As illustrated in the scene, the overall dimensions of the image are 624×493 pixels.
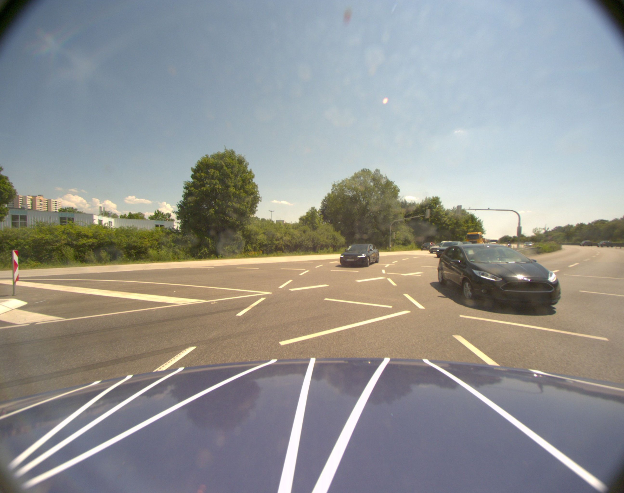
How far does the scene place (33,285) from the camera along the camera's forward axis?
30.4 feet

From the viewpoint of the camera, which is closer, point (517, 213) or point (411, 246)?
point (517, 213)

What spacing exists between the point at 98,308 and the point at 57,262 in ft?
68.0

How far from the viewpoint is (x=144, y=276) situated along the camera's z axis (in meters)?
11.3

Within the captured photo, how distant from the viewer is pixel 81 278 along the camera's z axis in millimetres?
10795

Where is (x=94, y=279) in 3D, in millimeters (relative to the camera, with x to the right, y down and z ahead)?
(-10508, 1485, 10540)

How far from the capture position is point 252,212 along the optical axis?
96.9ft

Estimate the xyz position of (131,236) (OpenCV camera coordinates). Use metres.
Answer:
(-18.13, -1.19, 21.86)

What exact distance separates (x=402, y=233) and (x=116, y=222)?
65.6 metres

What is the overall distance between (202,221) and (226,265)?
49.3 ft

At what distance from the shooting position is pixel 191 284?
367 inches

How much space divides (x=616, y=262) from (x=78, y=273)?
1394 inches

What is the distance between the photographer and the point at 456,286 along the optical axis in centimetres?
637

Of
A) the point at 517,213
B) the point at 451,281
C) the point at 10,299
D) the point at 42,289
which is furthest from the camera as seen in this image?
the point at 517,213

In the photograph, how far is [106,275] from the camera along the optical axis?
1162 cm

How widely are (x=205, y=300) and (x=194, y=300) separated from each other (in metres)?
0.33

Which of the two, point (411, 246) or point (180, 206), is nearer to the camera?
point (180, 206)

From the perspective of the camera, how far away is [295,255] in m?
27.6

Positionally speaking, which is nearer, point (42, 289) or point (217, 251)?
point (42, 289)

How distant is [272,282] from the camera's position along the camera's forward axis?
9585 mm

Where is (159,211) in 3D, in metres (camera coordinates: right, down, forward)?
(-54.47, -13.11, 77.53)

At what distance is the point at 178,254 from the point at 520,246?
3976cm

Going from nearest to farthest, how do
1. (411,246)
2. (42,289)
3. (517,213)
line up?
(42,289) → (517,213) → (411,246)
